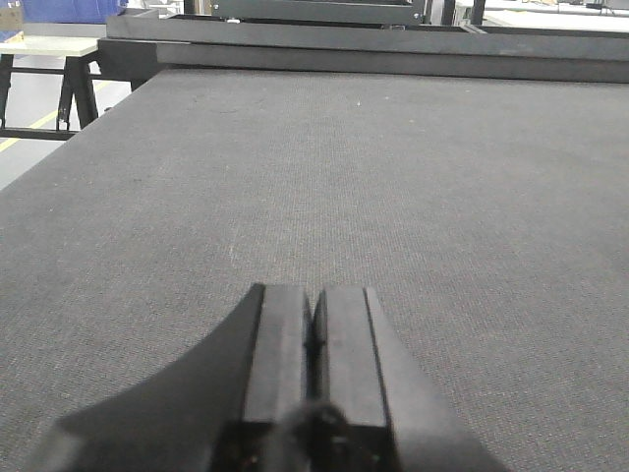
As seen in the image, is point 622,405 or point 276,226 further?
point 276,226

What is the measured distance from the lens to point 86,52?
1.29m

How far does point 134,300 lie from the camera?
31.0 cm

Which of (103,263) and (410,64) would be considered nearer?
(103,263)

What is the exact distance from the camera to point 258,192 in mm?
468

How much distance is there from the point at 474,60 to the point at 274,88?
41.6cm

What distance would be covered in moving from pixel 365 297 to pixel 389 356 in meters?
0.02

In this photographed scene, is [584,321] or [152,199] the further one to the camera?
[152,199]

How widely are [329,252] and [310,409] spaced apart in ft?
0.98

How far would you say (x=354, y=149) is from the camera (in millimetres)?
585

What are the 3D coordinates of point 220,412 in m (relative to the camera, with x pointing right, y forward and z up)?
(-0.012, 0.070, -0.028)

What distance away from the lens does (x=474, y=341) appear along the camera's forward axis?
29.0 cm

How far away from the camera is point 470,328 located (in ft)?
0.99

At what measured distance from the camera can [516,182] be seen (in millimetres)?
510

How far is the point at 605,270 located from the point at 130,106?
0.63 metres

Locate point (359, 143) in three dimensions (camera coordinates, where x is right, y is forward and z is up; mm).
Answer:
(70, 607, 90)

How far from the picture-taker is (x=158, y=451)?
5.6 centimetres

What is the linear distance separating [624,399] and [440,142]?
16.13 inches

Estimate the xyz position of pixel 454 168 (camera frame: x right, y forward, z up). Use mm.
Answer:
(168, 539, 51)

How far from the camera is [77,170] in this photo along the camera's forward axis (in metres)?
0.50

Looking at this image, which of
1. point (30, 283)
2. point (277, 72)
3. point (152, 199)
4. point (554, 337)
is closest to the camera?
point (554, 337)

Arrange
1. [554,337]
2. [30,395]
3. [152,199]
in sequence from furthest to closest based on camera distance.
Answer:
[152,199] > [554,337] > [30,395]

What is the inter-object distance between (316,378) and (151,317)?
23.9cm
